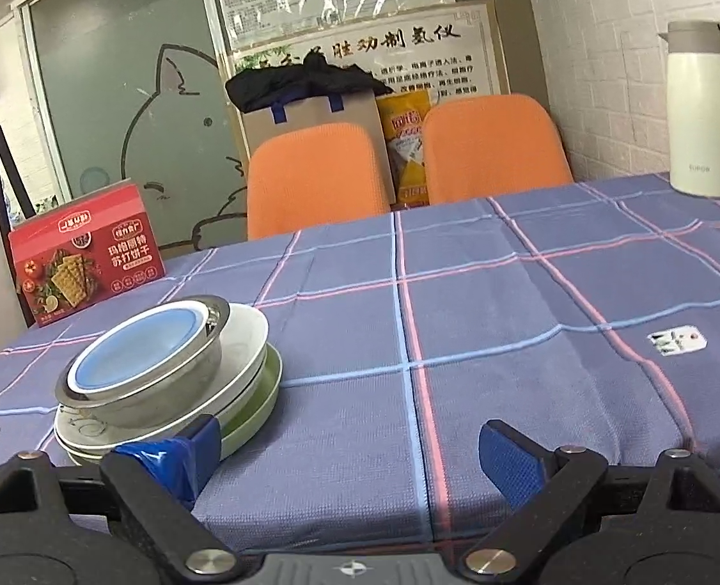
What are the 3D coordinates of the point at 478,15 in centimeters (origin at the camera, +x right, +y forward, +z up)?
(38.6, 133.5, 90.7)

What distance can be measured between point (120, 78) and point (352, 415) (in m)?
1.756

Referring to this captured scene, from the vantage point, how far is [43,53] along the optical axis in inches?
57.60

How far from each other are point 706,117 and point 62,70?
204.9 centimetres

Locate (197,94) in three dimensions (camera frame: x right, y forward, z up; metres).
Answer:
(-0.577, 1.532, 0.709)

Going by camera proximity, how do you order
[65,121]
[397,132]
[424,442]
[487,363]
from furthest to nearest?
1. [65,121]
2. [397,132]
3. [487,363]
4. [424,442]

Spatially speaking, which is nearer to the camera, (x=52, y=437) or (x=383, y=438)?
(x=383, y=438)

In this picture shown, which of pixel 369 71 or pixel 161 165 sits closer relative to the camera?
pixel 369 71

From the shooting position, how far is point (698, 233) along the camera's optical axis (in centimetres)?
42.3

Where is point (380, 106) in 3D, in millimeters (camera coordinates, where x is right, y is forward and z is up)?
(66, 1431, 589)

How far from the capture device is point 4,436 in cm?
33.2

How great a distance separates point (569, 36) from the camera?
3.605ft

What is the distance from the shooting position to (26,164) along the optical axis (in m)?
1.663

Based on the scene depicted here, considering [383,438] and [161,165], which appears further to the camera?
[161,165]

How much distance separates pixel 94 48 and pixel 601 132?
1769mm

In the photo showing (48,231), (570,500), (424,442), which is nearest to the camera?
(570,500)

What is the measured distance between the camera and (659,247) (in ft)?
1.369

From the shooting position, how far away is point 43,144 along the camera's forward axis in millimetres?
1621

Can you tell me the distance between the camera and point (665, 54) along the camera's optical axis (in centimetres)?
68.0

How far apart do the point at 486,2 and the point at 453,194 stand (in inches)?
30.21

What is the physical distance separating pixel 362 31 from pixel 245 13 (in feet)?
1.316

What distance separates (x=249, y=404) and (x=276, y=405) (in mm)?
34

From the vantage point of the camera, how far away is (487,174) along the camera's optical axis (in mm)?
1095
